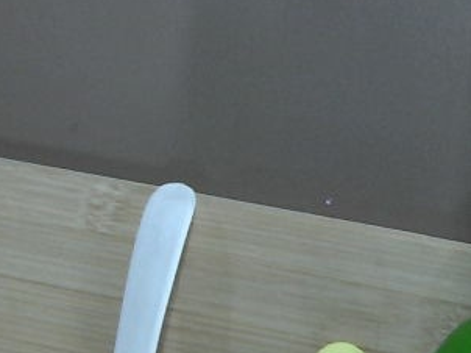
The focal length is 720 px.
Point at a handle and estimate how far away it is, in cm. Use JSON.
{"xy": [169, 213], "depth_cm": 25.7}
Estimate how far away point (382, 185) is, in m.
0.28
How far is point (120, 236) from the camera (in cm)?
26.6
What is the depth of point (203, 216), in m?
0.27
